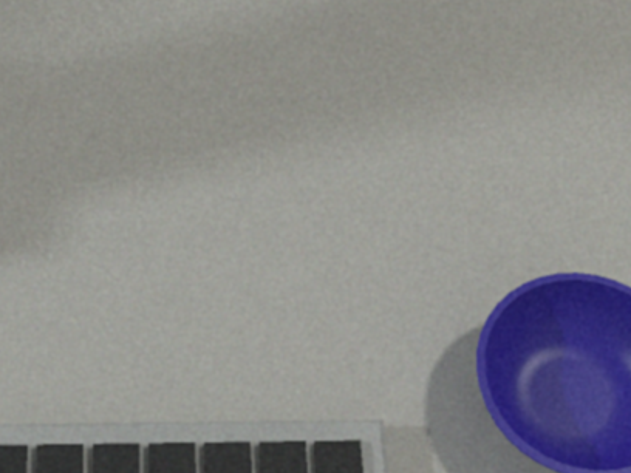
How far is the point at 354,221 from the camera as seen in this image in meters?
0.637

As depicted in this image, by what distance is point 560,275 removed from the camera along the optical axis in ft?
1.988

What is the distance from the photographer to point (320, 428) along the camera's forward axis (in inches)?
22.80

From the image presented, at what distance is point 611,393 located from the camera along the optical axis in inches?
24.03

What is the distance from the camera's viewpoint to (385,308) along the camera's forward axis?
24.43 inches

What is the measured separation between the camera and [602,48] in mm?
690

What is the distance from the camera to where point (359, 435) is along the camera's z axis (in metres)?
0.580
